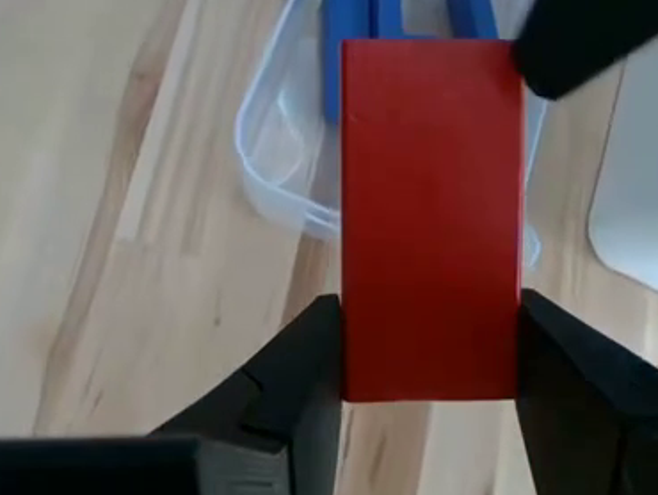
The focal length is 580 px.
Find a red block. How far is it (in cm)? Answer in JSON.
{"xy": [431, 89], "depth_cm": 9.2}
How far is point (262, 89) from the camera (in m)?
0.309
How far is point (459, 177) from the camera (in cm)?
9.3
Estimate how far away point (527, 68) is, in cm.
9.3
